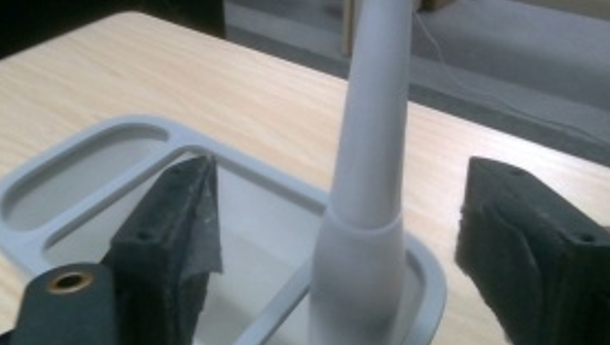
At what distance from the camera does the surface at (401, 335) appear? A rough figure will do.
13 centimeters
nearer the camera? the spot at (366, 214) or the surface at (291, 141)
The spot at (366, 214)
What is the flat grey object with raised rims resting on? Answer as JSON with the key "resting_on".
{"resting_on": "table"}
How far is the surface at (280, 14) from where the picture was taken? A rough figure will do.
202 centimeters
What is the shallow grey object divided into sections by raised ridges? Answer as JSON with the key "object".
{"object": "tray"}
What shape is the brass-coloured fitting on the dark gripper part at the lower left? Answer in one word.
Round
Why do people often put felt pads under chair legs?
Felt pads help keep the chair from scratching the floor.
